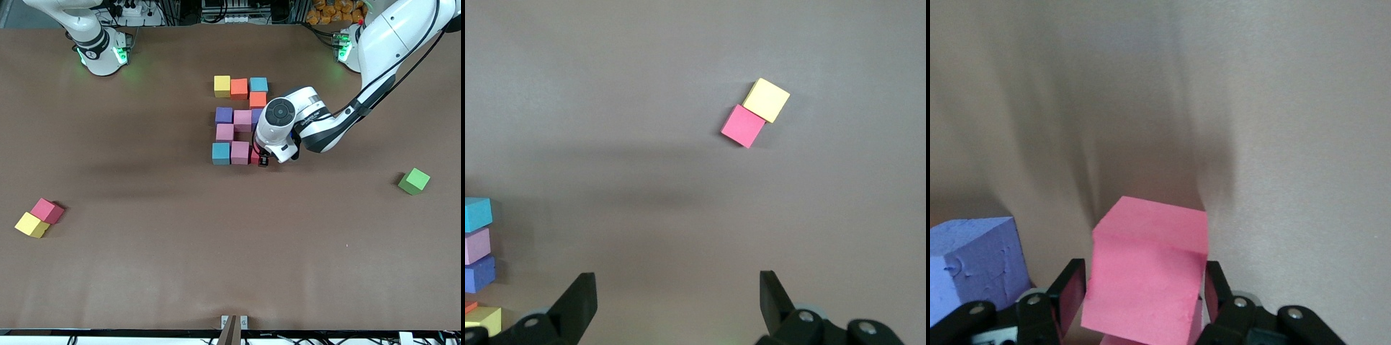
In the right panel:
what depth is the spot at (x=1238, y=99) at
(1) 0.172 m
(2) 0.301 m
1
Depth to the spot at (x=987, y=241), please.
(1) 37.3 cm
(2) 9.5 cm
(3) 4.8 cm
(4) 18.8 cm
4
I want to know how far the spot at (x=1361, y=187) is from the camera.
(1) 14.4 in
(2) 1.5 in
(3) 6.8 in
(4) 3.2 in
3
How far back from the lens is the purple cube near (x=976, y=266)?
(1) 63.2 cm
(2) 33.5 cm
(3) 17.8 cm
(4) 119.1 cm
3
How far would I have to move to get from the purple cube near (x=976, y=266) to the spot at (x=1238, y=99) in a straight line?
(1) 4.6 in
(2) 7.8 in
2
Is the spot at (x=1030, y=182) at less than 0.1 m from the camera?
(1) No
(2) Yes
1
